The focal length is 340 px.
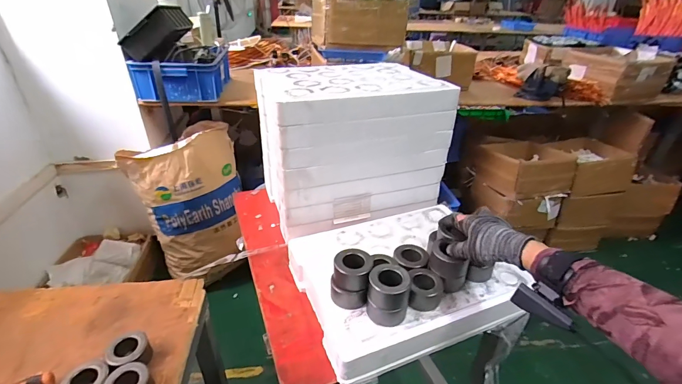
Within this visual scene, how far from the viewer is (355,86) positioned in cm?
67.5

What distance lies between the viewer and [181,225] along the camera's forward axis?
4.400ft

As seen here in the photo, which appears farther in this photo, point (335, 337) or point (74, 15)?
point (74, 15)

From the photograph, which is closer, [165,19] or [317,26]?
[165,19]

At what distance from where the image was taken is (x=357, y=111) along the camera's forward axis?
0.666 m

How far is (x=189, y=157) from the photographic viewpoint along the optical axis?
4.197ft

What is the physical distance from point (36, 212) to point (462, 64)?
5.932 feet

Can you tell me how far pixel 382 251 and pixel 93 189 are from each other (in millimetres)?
1523

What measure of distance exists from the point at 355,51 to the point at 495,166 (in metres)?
0.841

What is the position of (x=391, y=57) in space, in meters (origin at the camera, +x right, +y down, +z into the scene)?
(0.184, -0.485, 1.248)

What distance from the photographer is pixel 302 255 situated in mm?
656

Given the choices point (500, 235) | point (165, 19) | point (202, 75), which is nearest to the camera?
point (500, 235)

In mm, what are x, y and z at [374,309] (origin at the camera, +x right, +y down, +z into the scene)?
(49, 176, 515)

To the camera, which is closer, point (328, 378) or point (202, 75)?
point (328, 378)

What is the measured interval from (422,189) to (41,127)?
142.3cm

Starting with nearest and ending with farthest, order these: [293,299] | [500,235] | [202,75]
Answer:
1. [500,235]
2. [293,299]
3. [202,75]

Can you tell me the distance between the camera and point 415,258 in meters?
0.598

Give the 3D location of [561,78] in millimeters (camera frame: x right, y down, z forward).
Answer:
(898, -461, 1401)

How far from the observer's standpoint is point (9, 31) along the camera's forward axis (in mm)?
1149

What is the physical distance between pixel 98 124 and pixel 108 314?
3.668 ft

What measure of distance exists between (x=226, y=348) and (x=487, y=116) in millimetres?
2257

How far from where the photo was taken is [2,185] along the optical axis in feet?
3.798

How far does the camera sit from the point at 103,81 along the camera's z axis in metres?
1.417
